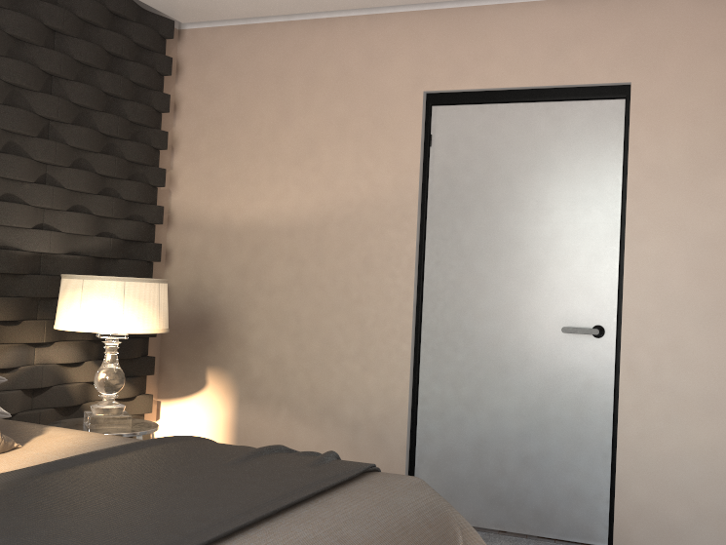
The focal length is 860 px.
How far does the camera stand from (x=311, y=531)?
72.3 inches

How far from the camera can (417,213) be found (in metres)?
4.19

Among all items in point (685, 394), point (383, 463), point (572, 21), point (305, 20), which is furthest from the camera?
point (305, 20)

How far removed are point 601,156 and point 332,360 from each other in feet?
5.42

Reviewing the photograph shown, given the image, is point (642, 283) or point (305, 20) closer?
point (642, 283)

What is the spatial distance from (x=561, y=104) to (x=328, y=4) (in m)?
1.25

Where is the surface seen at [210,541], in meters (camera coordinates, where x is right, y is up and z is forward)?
(-0.29, -0.51, 1.64)

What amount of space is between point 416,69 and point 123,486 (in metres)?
2.83

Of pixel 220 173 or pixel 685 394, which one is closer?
pixel 685 394

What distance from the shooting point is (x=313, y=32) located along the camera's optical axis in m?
4.47

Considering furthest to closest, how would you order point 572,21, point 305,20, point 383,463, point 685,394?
1. point 305,20
2. point 383,463
3. point 572,21
4. point 685,394

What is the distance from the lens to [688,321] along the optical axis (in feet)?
12.0

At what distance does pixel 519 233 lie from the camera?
4.03 metres

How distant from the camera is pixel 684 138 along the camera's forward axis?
3688mm

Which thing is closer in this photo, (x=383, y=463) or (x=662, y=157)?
(x=662, y=157)

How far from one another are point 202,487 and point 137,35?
3044 mm

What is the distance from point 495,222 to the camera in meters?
4.08

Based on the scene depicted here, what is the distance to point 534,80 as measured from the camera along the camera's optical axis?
13.0ft

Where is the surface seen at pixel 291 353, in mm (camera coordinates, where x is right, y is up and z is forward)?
(-365, -416, 4450)

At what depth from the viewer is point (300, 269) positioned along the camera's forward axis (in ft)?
14.6

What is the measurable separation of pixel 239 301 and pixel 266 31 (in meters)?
1.44

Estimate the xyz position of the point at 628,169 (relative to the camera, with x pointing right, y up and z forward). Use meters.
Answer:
(1.19, 0.46, 3.78)

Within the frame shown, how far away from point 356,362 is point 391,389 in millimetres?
229
